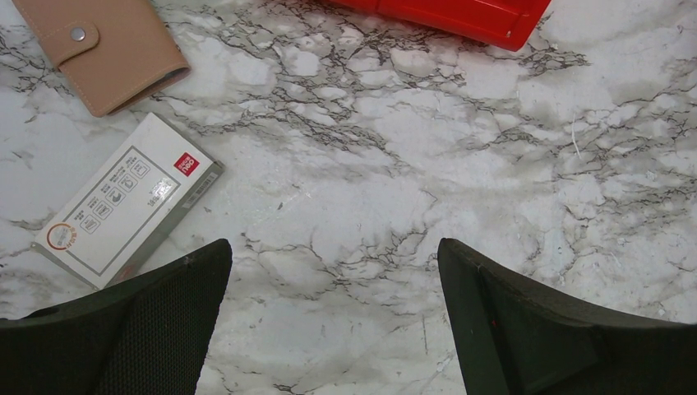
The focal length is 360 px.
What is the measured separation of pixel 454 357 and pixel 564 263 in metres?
0.13

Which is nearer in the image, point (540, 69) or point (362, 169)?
point (362, 169)

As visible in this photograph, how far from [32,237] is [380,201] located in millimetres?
260

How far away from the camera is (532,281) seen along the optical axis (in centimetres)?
9.8

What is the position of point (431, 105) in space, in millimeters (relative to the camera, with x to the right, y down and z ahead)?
(68, -81, 301)

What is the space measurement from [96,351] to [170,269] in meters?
0.04

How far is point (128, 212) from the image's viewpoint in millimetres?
233

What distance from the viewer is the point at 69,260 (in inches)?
8.93

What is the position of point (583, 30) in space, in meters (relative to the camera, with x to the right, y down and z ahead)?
(0.212, -0.157, 0.322)

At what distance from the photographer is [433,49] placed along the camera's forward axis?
303mm

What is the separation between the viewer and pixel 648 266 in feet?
1.04

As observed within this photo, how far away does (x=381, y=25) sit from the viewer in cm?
29.9

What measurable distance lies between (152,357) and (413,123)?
0.837 ft

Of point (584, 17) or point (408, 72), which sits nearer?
point (408, 72)

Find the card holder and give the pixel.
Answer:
[99,49]

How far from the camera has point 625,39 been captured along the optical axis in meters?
0.33

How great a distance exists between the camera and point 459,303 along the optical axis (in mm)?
122

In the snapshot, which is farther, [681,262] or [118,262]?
[681,262]
